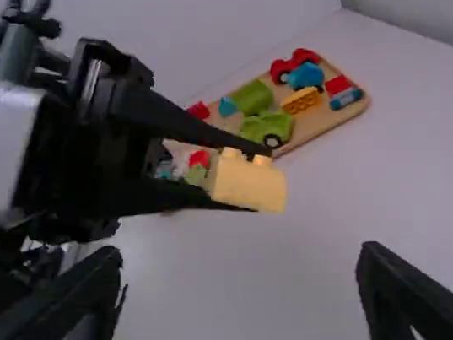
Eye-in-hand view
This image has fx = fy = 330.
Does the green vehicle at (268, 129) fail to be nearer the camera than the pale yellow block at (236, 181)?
Yes.
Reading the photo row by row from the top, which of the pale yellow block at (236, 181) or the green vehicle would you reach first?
The green vehicle.
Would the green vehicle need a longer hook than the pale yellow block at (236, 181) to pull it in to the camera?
Yes.
